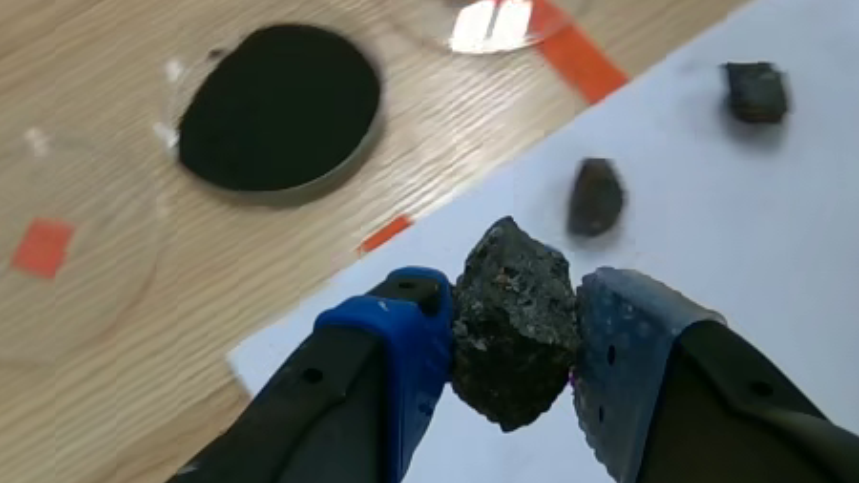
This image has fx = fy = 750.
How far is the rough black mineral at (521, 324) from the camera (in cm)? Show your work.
Real span ≈ 2.1 cm
Edges: (454, 323), (574, 326)
Span in the image = √((574 - 454)² + (326 - 323)²) = 120 px
Depth = focal length × real span / span in the image = 750 × 2.1 / 120 = 13.1 cm
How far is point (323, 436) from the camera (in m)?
0.093
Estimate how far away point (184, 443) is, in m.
0.240
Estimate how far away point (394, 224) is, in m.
0.264
